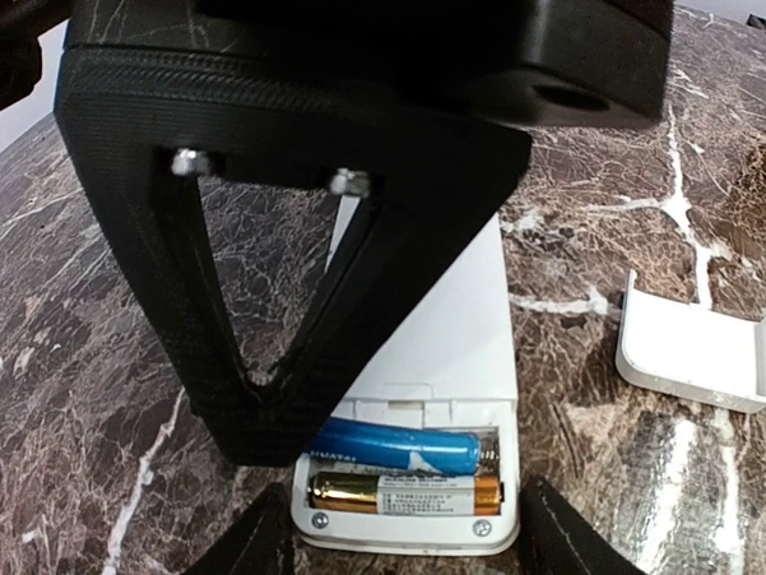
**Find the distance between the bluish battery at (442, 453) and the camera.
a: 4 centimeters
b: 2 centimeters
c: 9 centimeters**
c

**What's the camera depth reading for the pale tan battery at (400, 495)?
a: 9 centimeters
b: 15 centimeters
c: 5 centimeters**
a

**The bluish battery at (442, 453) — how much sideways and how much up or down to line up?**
1 centimeter right / 1 centimeter up

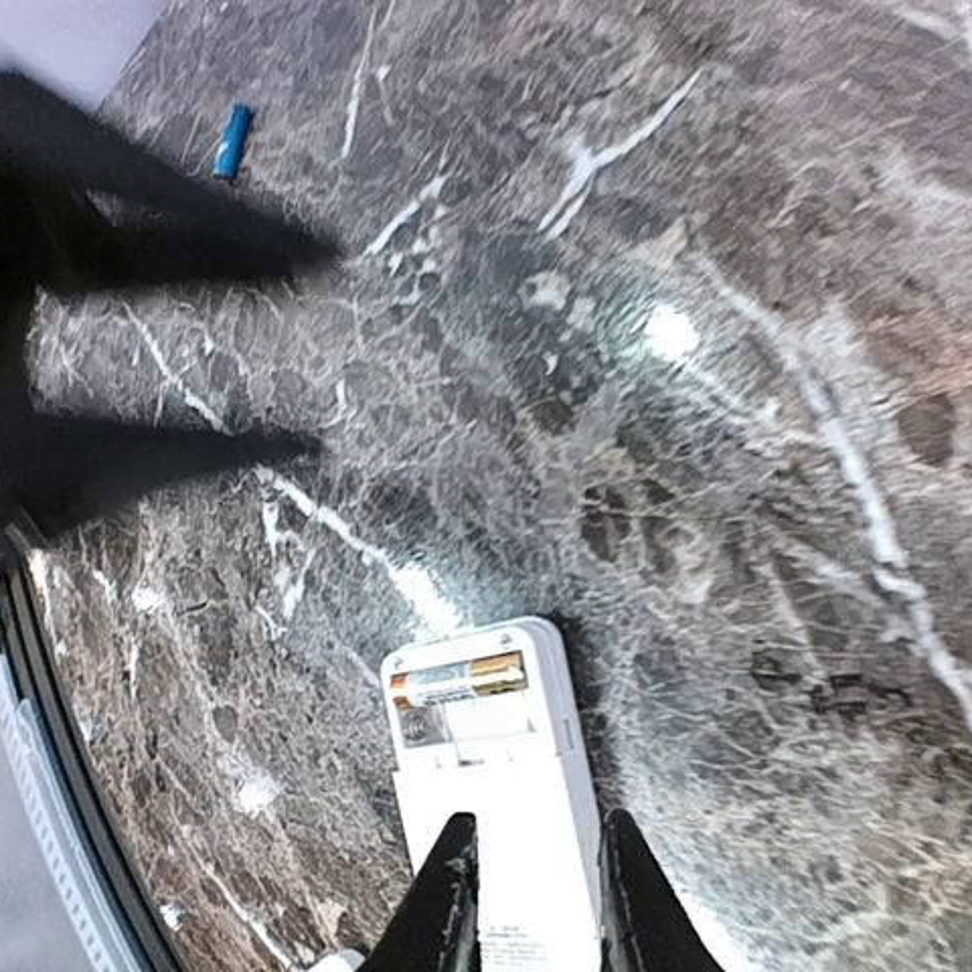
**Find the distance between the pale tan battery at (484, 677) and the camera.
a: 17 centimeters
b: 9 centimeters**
a

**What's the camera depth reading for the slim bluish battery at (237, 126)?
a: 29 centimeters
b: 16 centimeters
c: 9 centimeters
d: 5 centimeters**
a

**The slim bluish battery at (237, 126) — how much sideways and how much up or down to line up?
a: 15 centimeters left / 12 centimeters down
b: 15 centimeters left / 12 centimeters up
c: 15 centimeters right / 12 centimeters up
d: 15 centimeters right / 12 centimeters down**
b

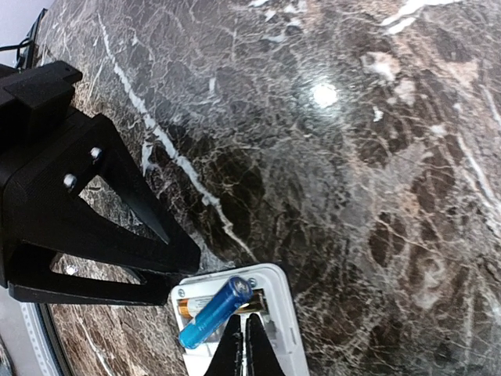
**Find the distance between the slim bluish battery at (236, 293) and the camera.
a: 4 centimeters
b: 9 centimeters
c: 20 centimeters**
b

